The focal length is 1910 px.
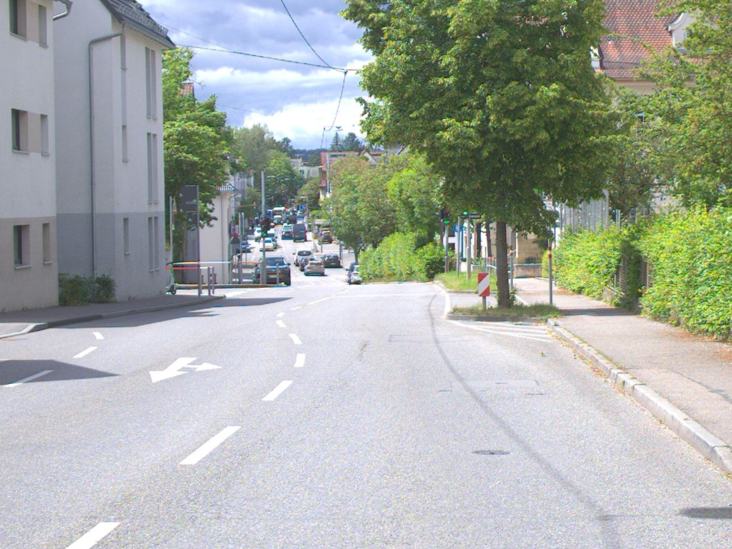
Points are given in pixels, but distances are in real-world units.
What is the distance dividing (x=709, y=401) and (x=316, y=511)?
721 cm

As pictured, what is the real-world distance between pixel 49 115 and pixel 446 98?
12.7 m

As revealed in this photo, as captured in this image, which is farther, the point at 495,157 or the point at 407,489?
the point at 495,157

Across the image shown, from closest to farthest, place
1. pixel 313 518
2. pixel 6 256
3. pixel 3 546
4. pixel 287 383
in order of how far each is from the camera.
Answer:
pixel 3 546
pixel 313 518
pixel 287 383
pixel 6 256

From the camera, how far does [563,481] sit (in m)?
12.7

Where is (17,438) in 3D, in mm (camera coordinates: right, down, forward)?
(-2810, 1316, 15505)

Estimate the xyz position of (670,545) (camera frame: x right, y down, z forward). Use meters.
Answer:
(1.59, 1.41, 9.92)

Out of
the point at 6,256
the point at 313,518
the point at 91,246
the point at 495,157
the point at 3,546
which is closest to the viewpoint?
the point at 3,546

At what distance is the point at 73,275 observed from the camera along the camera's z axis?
51.7 meters

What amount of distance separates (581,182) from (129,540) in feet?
109

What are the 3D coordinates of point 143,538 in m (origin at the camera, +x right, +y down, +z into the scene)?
(-1.19, 1.40, 10.27)

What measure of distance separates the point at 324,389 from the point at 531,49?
20.8 meters

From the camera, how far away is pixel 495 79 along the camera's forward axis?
4053cm

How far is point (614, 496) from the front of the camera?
11.8 m

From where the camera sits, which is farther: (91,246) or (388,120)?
(91,246)

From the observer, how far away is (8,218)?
4452cm

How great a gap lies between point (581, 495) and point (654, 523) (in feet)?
4.21

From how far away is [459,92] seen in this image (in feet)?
135

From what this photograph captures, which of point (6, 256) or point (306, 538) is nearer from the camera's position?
point (306, 538)

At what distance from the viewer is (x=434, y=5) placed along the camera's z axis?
41440mm

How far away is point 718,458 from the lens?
14.0 m

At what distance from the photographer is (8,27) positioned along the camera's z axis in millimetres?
44871

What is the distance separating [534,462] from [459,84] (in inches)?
1070
